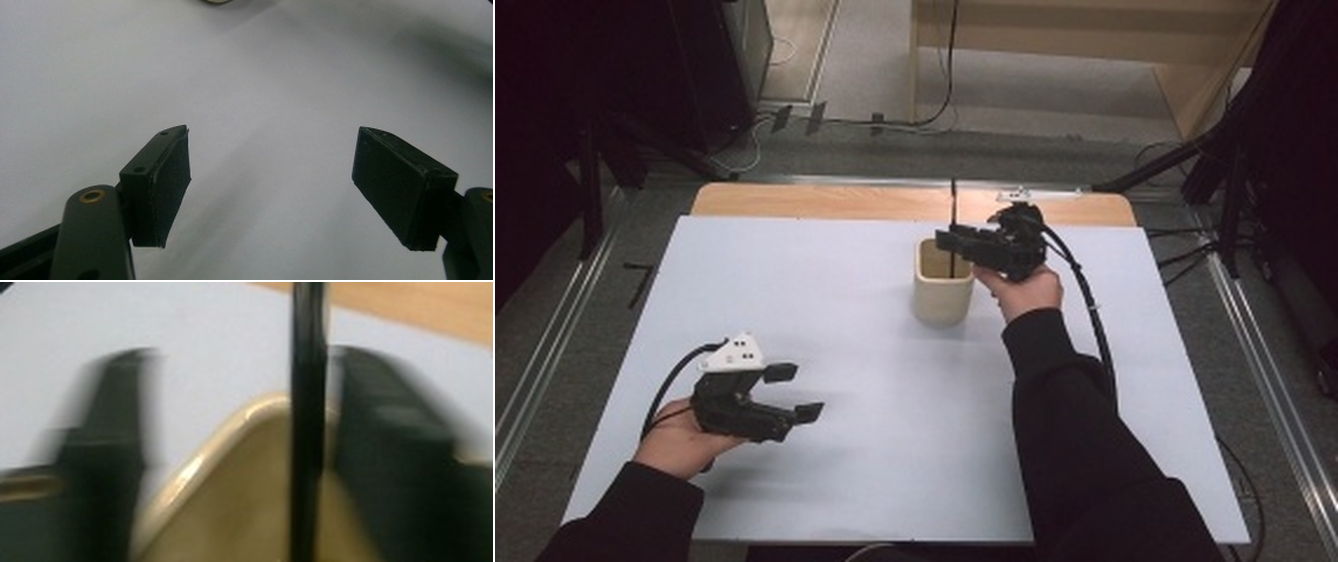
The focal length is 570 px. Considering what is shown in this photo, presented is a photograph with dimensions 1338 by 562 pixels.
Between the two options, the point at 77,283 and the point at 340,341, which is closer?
the point at 340,341

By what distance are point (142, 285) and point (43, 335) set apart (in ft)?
0.29

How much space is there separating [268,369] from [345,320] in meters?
0.05

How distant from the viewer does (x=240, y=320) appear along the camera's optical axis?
1.189 feet

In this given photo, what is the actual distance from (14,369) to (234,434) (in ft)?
1.03

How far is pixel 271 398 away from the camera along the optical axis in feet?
0.52

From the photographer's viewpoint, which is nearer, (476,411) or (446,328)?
(476,411)

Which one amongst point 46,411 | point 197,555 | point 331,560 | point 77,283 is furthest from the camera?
point 77,283

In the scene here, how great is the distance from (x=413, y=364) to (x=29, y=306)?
1.068ft

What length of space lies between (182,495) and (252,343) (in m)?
0.20

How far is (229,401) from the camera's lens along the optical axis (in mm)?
319

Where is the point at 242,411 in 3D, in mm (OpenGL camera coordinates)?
(-1, 3, -158)

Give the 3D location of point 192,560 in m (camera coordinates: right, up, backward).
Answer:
(-0.015, -0.039, -0.161)

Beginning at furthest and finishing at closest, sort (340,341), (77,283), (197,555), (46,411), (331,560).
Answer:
(77,283), (46,411), (340,341), (331,560), (197,555)

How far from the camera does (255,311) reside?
0.36 metres

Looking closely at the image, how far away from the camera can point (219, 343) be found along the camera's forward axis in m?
0.35

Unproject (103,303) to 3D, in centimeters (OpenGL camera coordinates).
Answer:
(-11.0, 9.1, -43.0)

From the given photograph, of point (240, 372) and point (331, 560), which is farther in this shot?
point (240, 372)

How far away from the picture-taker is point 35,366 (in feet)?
1.33

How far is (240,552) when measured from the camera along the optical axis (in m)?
0.18

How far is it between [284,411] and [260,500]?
0.03 meters

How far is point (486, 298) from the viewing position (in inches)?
13.33

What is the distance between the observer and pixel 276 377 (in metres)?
0.32
